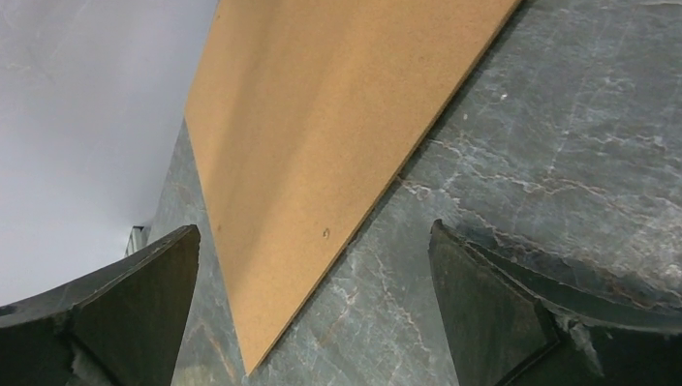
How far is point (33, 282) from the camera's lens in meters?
0.586

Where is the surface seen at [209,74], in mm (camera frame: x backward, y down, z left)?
(-384, -112, 123)

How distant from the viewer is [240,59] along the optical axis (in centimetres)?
32.5

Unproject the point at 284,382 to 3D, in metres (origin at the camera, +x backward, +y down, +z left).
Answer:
(-0.230, 0.105, 0.031)

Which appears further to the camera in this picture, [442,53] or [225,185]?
[225,185]

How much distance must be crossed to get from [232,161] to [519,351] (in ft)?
0.876

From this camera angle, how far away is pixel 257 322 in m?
0.253

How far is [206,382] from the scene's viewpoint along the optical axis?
319 mm

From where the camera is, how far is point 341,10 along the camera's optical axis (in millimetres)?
220

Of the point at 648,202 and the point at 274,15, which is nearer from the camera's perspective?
the point at 648,202

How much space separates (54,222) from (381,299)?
0.553 meters

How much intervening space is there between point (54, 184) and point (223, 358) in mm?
385

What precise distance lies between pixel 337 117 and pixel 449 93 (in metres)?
0.070

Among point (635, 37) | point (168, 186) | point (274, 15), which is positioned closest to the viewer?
point (635, 37)

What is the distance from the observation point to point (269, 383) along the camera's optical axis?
243mm

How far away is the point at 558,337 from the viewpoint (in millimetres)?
71

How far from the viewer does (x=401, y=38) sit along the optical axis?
18.1 centimetres

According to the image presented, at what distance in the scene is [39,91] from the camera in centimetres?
45.1

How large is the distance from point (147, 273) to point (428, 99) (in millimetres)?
118

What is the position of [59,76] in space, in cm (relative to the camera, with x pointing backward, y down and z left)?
(-45.2, -13.2, 31.9)

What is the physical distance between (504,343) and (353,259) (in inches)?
4.28

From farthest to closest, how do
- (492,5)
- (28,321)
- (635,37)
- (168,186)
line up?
(168,186) → (492,5) → (635,37) → (28,321)
